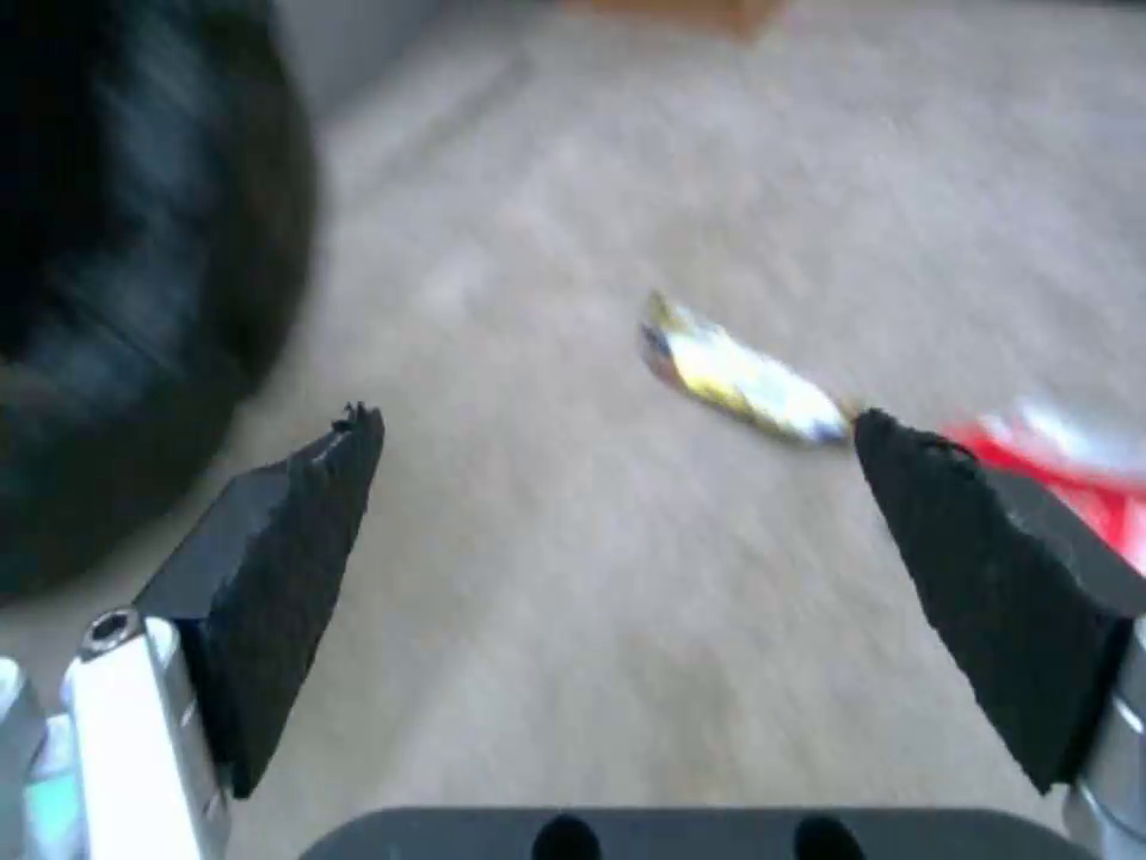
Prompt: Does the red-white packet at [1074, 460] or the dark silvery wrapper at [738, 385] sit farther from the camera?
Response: The dark silvery wrapper.

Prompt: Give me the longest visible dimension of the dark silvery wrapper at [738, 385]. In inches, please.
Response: Approximately 7.7 inches.

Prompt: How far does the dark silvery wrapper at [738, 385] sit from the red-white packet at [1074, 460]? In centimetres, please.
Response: Approximately 22.1 centimetres.

